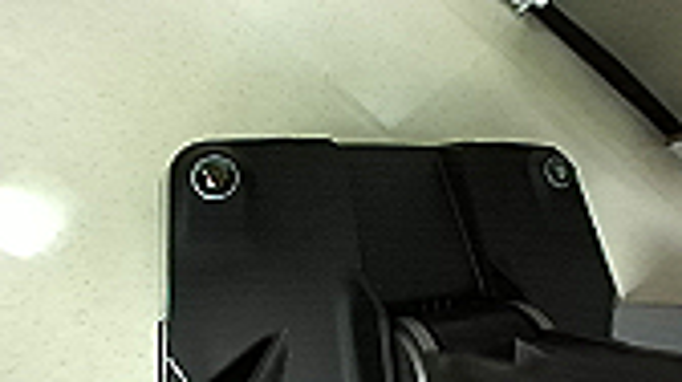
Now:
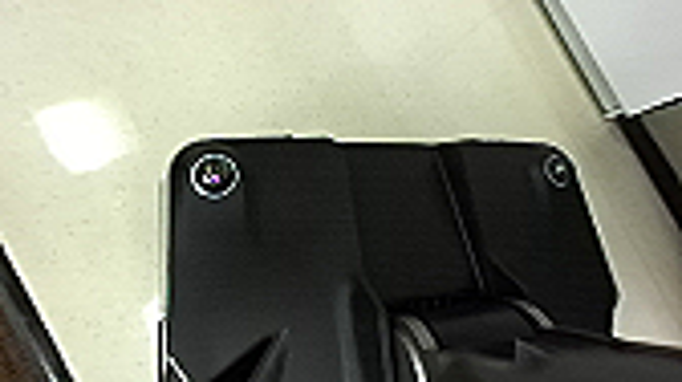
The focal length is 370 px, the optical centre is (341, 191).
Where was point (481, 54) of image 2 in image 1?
[383, 1]
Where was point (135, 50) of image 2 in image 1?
[17, 149]
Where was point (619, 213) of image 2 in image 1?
[562, 108]
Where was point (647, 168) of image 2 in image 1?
[574, 52]
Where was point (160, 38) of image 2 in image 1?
[38, 124]
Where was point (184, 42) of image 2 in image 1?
[68, 117]
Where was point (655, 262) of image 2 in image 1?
[606, 139]
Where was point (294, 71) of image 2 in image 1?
[200, 99]
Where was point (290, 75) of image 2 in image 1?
[198, 105]
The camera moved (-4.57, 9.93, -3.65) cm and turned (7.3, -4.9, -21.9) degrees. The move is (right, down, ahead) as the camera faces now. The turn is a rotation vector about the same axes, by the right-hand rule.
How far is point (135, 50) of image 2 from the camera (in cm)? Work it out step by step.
In image 1: (17, 149)
Lens distortion: small
Without the rotation = (17, 149) rotated by (-7.3, 4.9, 21.9) degrees = (102, 95)
Parallax in y = 95 - 50 = 45 px
Pixels from centre = 95 - 191 = -96 px
Depth = (focal length * move down - pixels from centre * move ahead) / parallax = (370 * 9.93 - (-96) * (-3.65)) / 45 = (3674.1 - 350.4) / 45 = 3323.7 / 45 = 73.9 cm
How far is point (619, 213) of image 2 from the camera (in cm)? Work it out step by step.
In image 1: (562, 108)
Lens distortion: small
Without the rotation = (562, 108) rotated by (-7.3, 4.9, 21.9) degrees = (612, 250)
Parallax in y = 250 - 213 = 37 px
Pixels from centre = 250 - 191 = 59 px
Depth = (focal length * move down - pixels from centre * move ahead) / parallax = (370 * 9.93 - 59 * (-3.65)) / 37 = (3674.1 - (-215.35)) / 37 = 3889.45 / 37 = 105.1 cm
